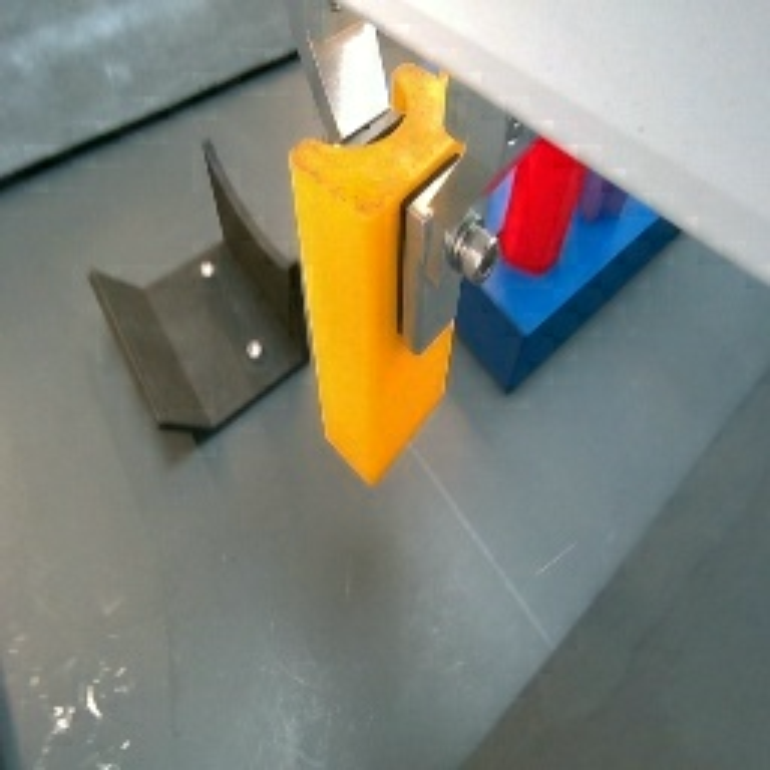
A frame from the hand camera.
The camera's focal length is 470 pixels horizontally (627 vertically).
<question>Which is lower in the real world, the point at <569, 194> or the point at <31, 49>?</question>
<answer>The point at <31, 49>.</answer>
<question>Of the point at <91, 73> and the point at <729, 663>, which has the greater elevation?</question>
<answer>The point at <729, 663>.</answer>
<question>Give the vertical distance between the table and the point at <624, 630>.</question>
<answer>Roughly 2.7 cm.</answer>
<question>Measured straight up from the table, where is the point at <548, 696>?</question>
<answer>Roughly 1.9 cm.</answer>
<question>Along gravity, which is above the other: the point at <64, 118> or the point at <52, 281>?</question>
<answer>The point at <64, 118>.</answer>
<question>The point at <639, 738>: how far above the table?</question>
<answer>Roughly 5.2 cm.</answer>
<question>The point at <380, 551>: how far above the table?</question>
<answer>Roughly 0.0 cm.</answer>
